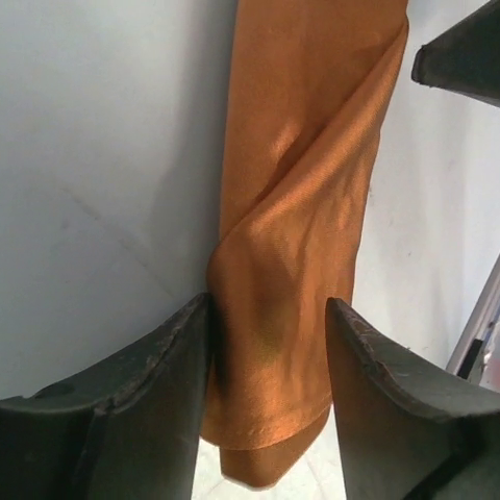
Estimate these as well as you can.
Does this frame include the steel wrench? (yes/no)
No.

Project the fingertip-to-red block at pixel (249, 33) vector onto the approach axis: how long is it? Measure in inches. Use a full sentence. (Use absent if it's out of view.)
absent

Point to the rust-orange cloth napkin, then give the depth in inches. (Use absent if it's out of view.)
(298, 156), 5.5 in

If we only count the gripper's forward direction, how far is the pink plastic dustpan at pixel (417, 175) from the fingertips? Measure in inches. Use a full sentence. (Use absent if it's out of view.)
absent

